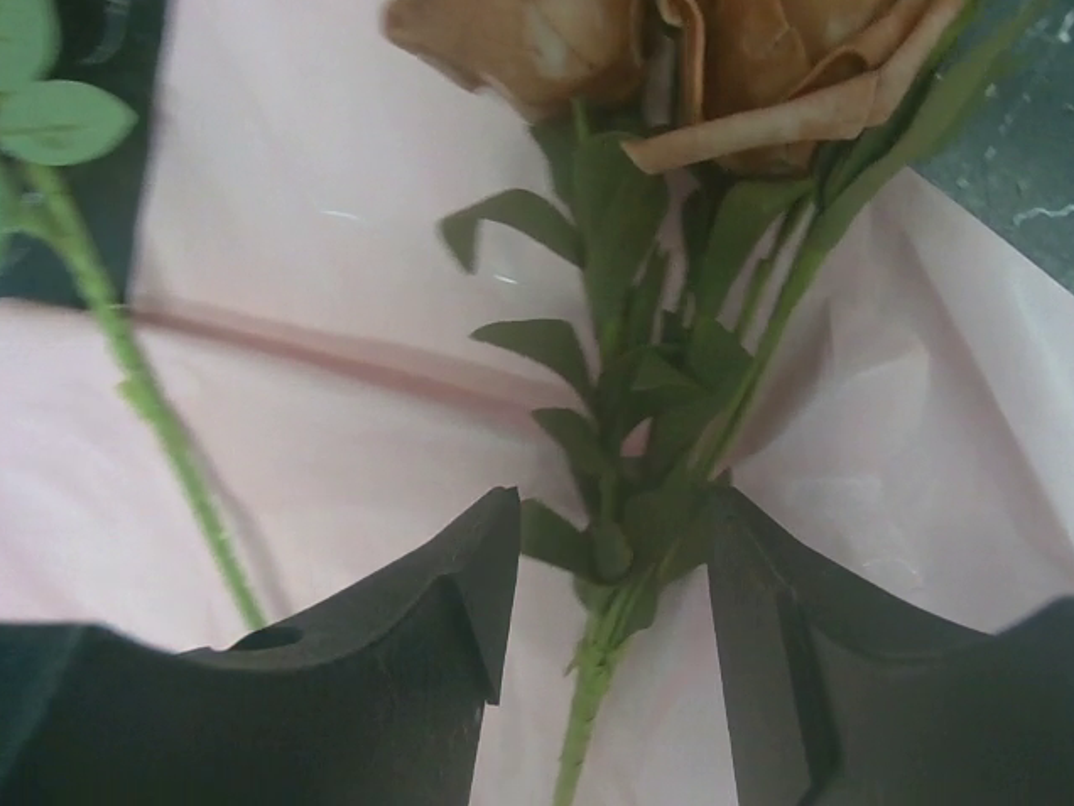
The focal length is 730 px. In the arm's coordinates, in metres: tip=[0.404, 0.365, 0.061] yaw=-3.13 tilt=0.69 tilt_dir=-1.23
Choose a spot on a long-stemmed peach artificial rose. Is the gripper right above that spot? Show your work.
Long-stemmed peach artificial rose: pixel (821, 83)
Going straight down, the gripper lands at: (620, 490)
Gap right in the image ≈ 0.037 m
Gap up in the image ≈ 0.074 m
Image right, in the arm's axes = (cos(yaw), sin(yaw)) = (cos(-3.13), sin(-3.13)) = (-1.000, -0.012)
Image up, in the arm's axes = (-sin(yaw), cos(yaw)) = (0.012, -1.000)
Move = gap right × image right + gap up × image up = 0.037 × (-1.000, -0.012) + 0.074 × (0.012, -1.000) = (-0.036, -0.074) m
New position = tip + move = (0.404, 0.365) + (-0.036, -0.074) = (0.368, 0.291) m
Distance to move = √((-0.036)² + (-0.074)²) = 0.082 m
Lined up (within 0.02 m)? 0.082 ≥ 0.02, so no
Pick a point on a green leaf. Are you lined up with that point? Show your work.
Green leaf: pixel (59, 122)
Going straight down, the gripper lands at: (620, 490)
Gap right in the image ≈ -0.139 m
Gap up in the image ≈ 0.080 m
Image right, in the arm's axes = (cos(yaw), sin(yaw)) = (cos(-3.13), sin(-3.13)) = (-1.000, -0.012)
Image up, in the arm's axes = (-sin(yaw), cos(yaw)) = (0.012, -1.000)
Move = gap right × image right + gap up × image up = -0.139 × (-1.000, -0.012) + 0.080 × (0.012, -1.000) = (0.140, -0.078) m
New position = tip + move = (0.404, 0.365) + (0.140, -0.078) = (0.544, 0.287) m
Distance to move = √(0.140² + (-0.078)²) = 0.160 m
Lined up (within 0.02 m)? 0.160 ≥ 0.02, so no
